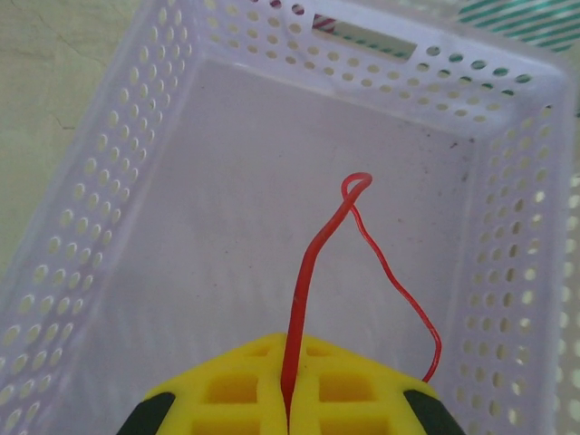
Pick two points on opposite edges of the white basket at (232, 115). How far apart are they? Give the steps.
Physical size ≈ 26.3 cm
Edge pixels: (34, 217), (565, 217)
Apparent size = 565 − 34 = 531 px
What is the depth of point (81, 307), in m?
0.215
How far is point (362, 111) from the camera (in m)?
0.280
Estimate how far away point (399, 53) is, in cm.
23.3
